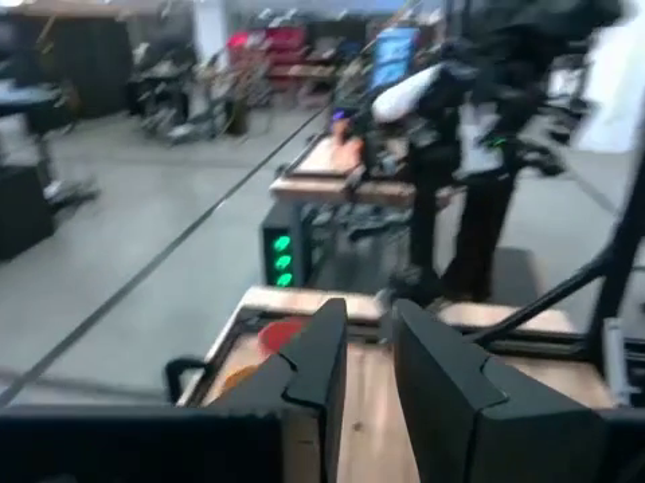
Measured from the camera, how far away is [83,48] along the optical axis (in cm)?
498.5

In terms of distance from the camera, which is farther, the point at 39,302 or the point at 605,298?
the point at 39,302

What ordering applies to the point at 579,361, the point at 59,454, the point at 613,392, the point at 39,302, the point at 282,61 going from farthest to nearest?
the point at 282,61 → the point at 39,302 → the point at 579,361 → the point at 613,392 → the point at 59,454

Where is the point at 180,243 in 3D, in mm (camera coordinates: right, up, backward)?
(-1144, -17, -3555)

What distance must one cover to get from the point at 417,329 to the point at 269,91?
6.476m

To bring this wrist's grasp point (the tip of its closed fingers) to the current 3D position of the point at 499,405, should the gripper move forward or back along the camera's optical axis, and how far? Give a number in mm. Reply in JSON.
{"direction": "back", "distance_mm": 51}

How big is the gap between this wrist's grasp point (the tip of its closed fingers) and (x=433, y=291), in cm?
74.2

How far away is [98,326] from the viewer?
255.4cm

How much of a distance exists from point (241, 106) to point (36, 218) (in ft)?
10.701

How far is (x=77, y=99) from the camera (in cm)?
503.3

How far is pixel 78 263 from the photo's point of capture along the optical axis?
326.4 cm

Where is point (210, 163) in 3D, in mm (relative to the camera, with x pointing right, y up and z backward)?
(-1355, 951, -5321)

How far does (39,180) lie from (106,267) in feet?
3.265

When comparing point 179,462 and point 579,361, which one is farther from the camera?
point 579,361

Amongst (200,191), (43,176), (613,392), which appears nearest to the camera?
(613,392)

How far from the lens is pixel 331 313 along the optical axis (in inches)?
3.73

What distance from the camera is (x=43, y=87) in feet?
13.850

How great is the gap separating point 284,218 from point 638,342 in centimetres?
186.8

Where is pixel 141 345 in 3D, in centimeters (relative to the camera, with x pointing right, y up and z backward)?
(-98.5, -56.9, -239.2)

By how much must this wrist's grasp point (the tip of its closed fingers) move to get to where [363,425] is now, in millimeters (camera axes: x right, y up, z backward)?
(56, -293, -621)

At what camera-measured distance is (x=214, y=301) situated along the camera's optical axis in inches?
109.05

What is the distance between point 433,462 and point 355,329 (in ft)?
2.946

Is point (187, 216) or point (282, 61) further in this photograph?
point (282, 61)

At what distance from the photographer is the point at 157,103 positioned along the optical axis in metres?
5.810

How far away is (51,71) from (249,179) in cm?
235.8

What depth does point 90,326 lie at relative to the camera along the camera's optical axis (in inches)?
100.52

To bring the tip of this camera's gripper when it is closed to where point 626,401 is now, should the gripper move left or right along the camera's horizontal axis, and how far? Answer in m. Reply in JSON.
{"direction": "right", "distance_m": 0.527}
